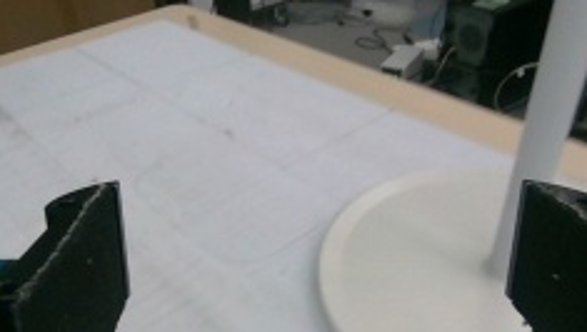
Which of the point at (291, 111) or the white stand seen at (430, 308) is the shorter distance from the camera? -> Should be the white stand seen at (430, 308).
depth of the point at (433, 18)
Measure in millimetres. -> 2685 mm.
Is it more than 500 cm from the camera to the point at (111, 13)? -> No
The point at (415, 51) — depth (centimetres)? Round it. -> The depth is 198 cm.
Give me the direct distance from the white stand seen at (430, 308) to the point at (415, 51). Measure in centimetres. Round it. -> It's about 180 cm.
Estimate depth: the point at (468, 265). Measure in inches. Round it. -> Depth: 12 in.
